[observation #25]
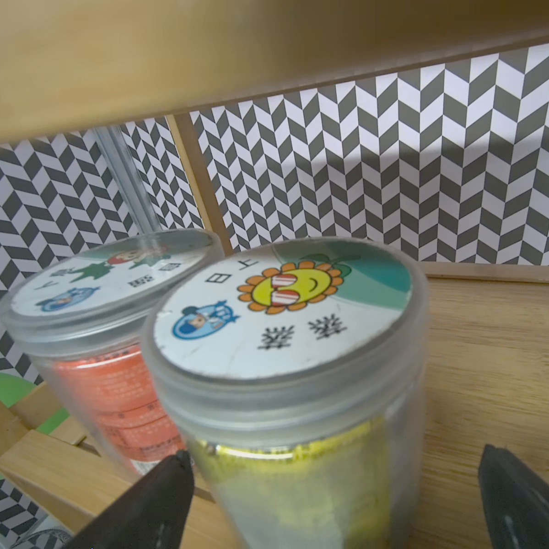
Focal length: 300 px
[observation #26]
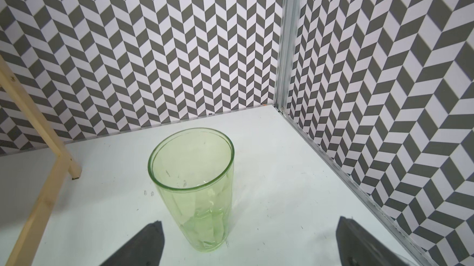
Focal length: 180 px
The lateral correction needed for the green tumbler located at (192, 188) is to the left.
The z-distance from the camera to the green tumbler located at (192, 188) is 5.7 inches.
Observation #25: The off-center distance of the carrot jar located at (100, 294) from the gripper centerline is 3.1 inches to the left.
